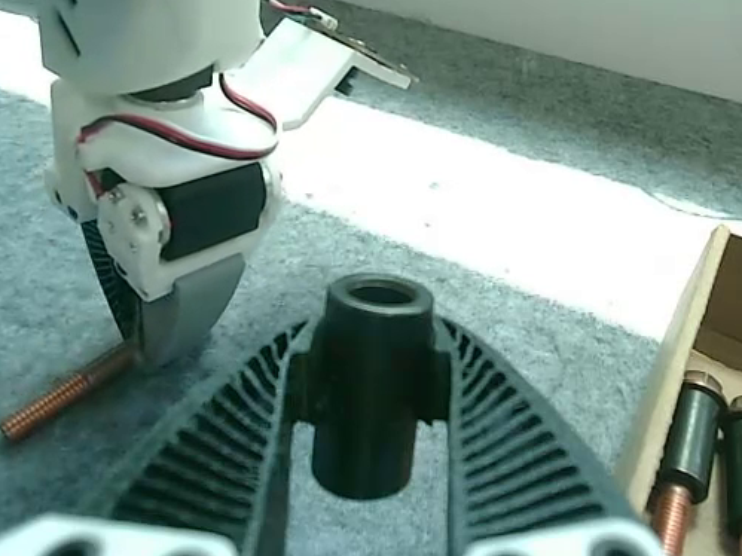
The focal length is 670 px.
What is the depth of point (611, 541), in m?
0.073
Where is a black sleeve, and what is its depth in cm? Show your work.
Location: (369, 399)
Opposite edges: (363, 500), (391, 275)
Size in the image = √((391 − 363)² + (500 − 275)²) = 227 px
Actual size ≈ 4.1 cm
Depth = focal length × actual size ÷ size in the image = 670 × 4.1 ÷ 227 = 12.1 cm
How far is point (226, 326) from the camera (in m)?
0.262
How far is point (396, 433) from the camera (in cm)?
12.0
